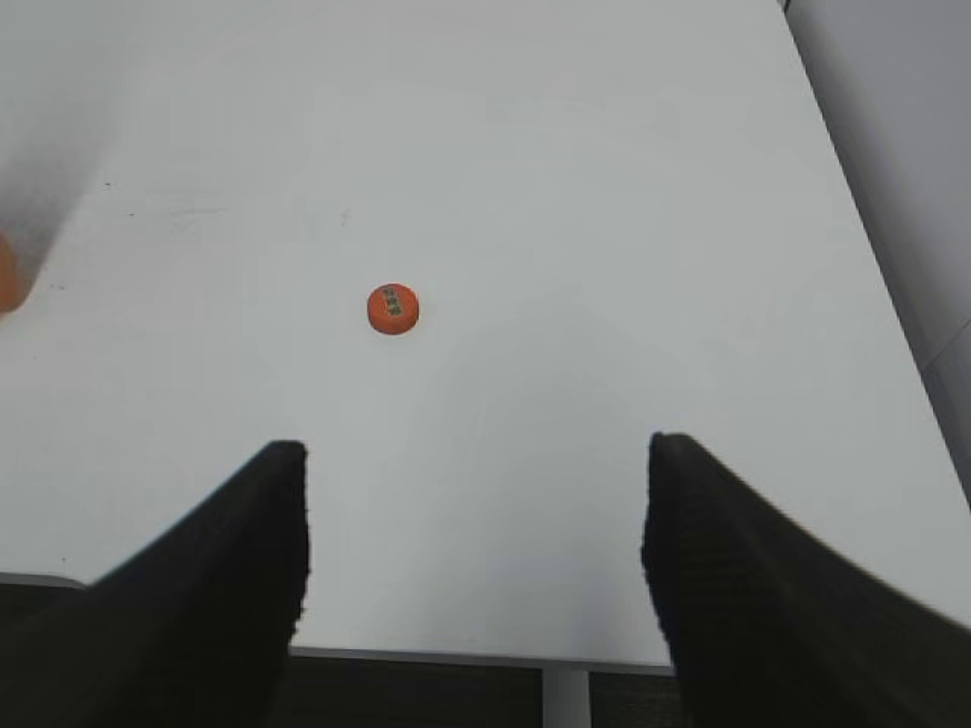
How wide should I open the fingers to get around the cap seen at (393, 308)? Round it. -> Just about 0.03 m.
